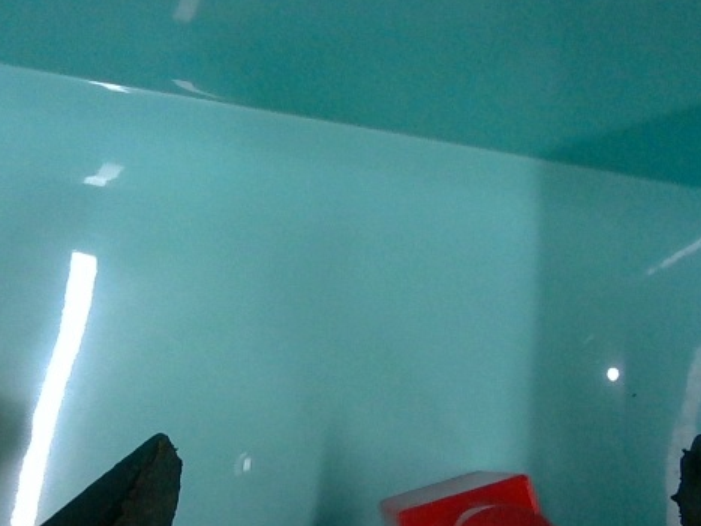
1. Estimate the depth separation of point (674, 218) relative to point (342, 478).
0.032 m
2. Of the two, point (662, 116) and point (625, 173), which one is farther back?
Point (625, 173)
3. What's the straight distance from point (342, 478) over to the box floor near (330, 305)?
0.049 m
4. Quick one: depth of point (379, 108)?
0.183 m
